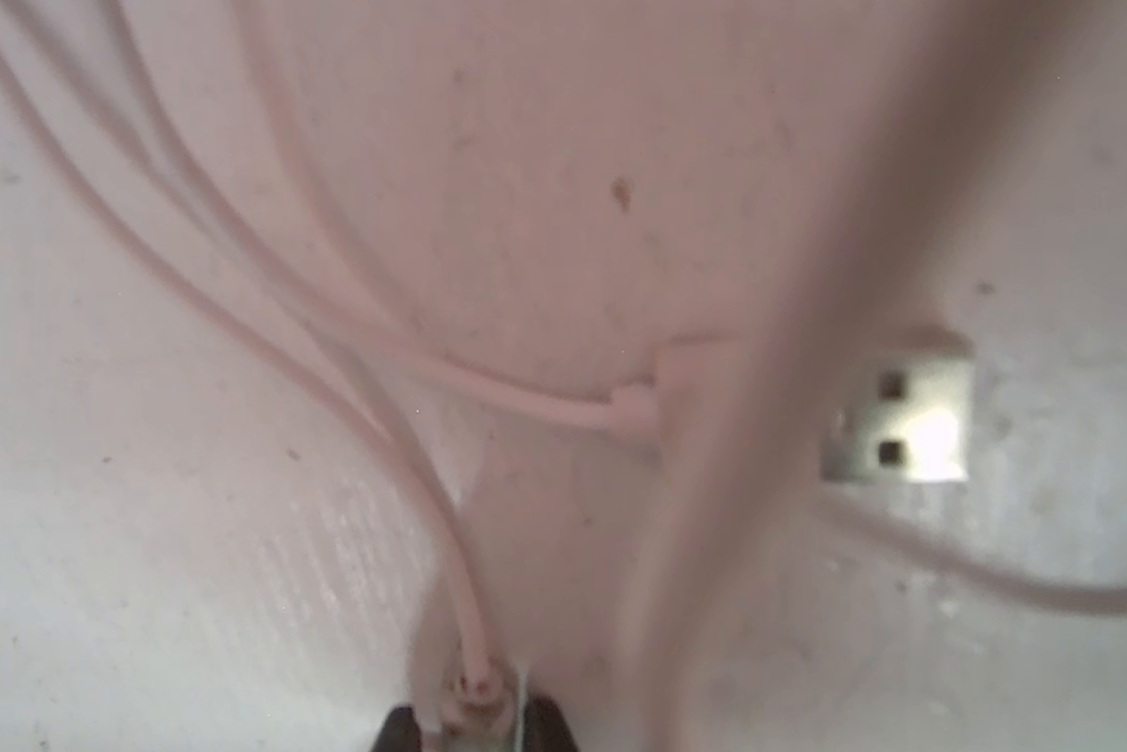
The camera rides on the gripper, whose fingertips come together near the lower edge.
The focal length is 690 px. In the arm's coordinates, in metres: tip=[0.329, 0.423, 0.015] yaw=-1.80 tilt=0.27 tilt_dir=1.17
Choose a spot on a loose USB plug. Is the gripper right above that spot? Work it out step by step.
Loose USB plug: pixel (902, 419)
Going straight down, the gripper lands at: (485, 743)
Error right in the image ~ 0.041 m
Error up in the image ~ 0.053 m
Image right, in the arm's axes = (cos(yaw), sin(yaw)) = (cos(-1.80), sin(-1.80)) = (-0.227, -0.974)
Image up, in the arm's axes = (-sin(yaw), cos(yaw)) = (0.974, -0.227)
Move = error right * image right + error up * image up = 0.041 * (-0.227, -0.974) + 0.053 * (0.974, -0.227) = (0.042, -0.052) m
New position = tip + move = (0.329, 0.423) + (0.042, -0.052) = (0.371, 0.371) m
Length of the move = sqrt(0.042**2 + (-0.052)**2) = 0.067 m
Lined up (within 0.02 m)? 0.067 >= 0.02, so no
